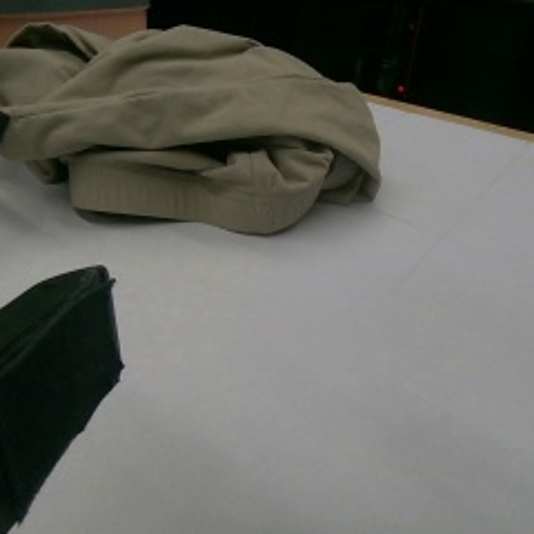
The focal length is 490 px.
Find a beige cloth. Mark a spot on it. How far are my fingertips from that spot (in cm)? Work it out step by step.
Where the fingertips would meet: pixel (351, 294), depth: about 11.2 cm
Beige cloth: pixel (190, 127), depth: about 24.1 cm
Forward = object depth - fingertip depth = 24.1 - 11.2 = 12.9 cm
Right of the fingertips: about -7.0 cm
Down from the fingertips: about -7.6 cm
Straight-line distance = sqrt(forward^2 + right^2 + down^2) = sqrt(12.9^2 + (-7.0)^2 + (-7.6)^2) = 16.5 cm
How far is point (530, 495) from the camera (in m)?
0.145
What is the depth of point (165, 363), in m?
0.178
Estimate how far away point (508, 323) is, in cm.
21.3
